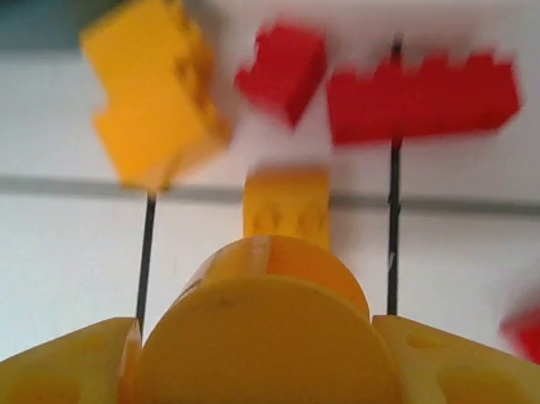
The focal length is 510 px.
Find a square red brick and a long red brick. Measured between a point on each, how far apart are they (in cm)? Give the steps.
Square red brick: at (282, 72), depth ≈ 18.5 cm
Long red brick: at (421, 98), depth ≈ 17.4 cm
Difference in the image plane ≈ 4.8 cm
Depth difference = 18.5 − 17.4 = 1.1 cm
Distance = √(difference in the image plane² + depth difference²) = √(4.8² + 1.1²) = 4.9 cm
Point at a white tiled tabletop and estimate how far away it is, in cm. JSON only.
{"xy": [39, 271], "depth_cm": 22.2}
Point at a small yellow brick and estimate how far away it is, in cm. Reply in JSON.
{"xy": [287, 204], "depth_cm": 18.7}
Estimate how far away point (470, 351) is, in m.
0.074
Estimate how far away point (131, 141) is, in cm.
19.1
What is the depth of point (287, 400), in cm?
6.8
